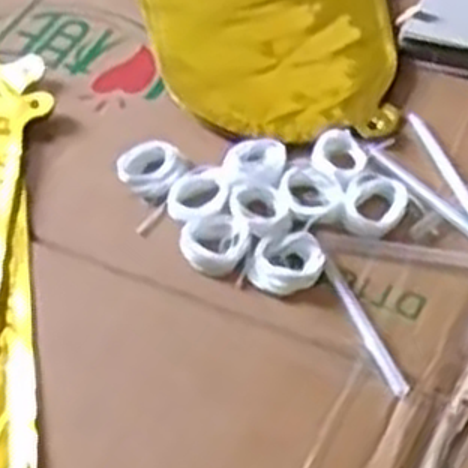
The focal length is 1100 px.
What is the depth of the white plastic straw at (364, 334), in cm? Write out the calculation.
Edges: (325, 262), (405, 397)
Actual size ≈ 6.1 cm
Size in pixels = √((405 − 325)² + (397 − 262)²) = 157 px
Depth = focal length × actual size ÷ size in pixels = 1100 × 6.1 ÷ 157 = 42.7 cm
